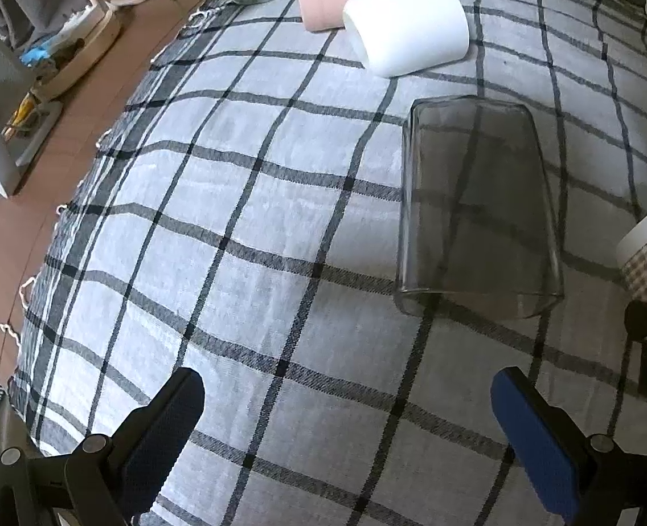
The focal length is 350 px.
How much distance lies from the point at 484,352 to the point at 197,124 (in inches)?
9.48

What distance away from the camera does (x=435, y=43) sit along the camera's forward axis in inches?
6.95

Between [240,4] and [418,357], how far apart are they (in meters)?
0.38

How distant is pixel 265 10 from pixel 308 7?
11.0cm

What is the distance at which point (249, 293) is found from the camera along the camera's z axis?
18.4cm

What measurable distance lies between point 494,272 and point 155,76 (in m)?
0.34

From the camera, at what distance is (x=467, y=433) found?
0.14 metres

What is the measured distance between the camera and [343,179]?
0.19 meters

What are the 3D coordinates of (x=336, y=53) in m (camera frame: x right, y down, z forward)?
(0.007, -0.160, 0.233)

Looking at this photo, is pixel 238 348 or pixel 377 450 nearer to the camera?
pixel 377 450

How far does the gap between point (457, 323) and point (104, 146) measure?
0.32 m

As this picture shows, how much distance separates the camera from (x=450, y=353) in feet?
0.50

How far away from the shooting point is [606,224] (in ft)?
0.49

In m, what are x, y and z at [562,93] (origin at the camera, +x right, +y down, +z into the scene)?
(0.166, -0.121, 0.182)

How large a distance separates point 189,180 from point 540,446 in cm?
23.3

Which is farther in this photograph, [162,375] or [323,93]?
[323,93]

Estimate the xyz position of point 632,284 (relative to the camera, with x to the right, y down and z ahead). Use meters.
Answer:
(0.144, 0.009, 0.116)

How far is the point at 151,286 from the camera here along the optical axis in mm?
201

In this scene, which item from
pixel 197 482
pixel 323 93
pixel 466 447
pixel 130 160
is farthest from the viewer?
pixel 130 160

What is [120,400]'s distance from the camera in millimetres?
181

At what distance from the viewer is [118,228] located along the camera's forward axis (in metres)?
0.22

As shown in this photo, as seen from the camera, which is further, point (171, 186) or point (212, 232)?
point (171, 186)

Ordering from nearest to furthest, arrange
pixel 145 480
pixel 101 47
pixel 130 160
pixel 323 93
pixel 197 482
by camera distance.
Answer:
pixel 145 480
pixel 197 482
pixel 323 93
pixel 130 160
pixel 101 47
